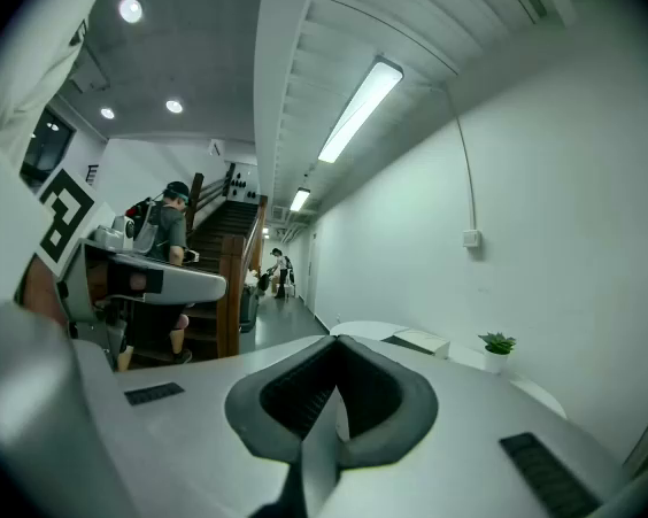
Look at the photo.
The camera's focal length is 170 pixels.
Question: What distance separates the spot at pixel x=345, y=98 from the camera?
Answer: around 3.9 feet

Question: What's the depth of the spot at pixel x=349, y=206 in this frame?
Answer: around 7.8 feet

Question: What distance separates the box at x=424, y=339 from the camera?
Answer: around 2.3 feet

